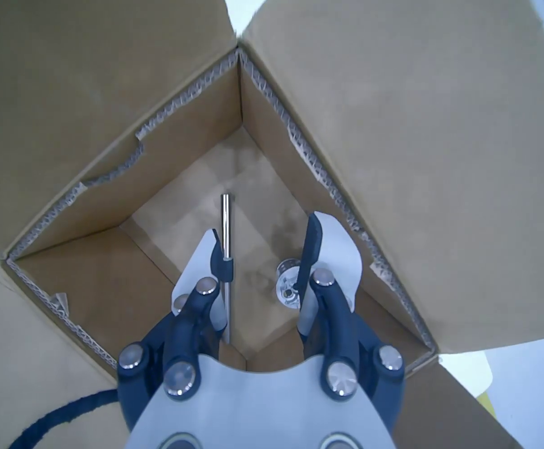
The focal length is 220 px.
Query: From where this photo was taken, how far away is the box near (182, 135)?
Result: The box near (182, 135) appears at a camera distance of 7.2 inches.
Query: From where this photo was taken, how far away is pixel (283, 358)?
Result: Pixel (283, 358) appears at a camera distance of 12.1 inches.
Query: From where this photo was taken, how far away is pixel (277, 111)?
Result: Pixel (277, 111) appears at a camera distance of 5.6 inches.
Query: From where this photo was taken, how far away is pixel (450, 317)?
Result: Pixel (450, 317) appears at a camera distance of 6.9 inches.
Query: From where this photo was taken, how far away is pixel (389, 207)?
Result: Pixel (389, 207) appears at a camera distance of 5.8 inches.
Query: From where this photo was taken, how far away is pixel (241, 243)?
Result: Pixel (241, 243) appears at a camera distance of 12.3 inches.
